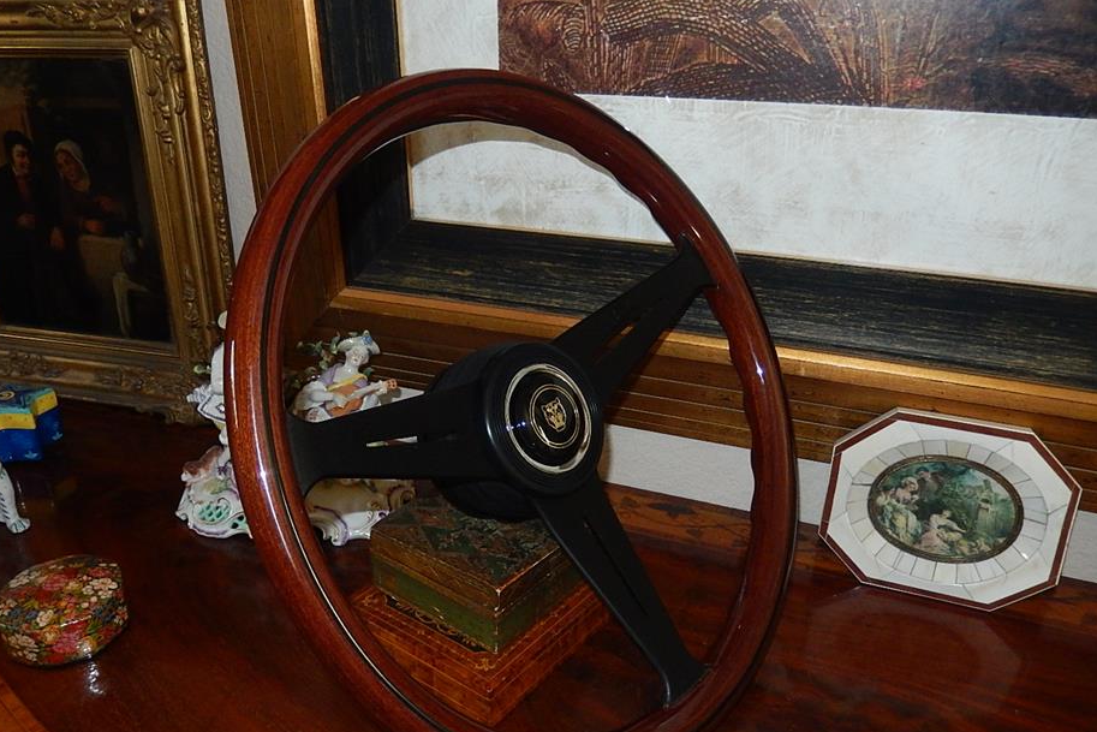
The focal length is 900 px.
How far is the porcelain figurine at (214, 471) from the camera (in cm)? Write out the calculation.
Edge pixels: (221, 342), (246, 535)
True size: about 14.1 cm
Apparent size = sqrt((246 - 221)^2 + (535 - 342)^2) = 195 px
Depth = focal length * true size / apparent size = 900 * 14.1 / 195 = 65.1 cm
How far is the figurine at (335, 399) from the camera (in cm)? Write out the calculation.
Edge pixels: (339, 340), (368, 538)
True size: about 14.4 cm
Apparent size = sqrt((368 - 339)^2 + (538 - 340)^2) = 200 px
Depth = focal length * true size / apparent size = 900 * 14.4 / 200 = 64.8 cm
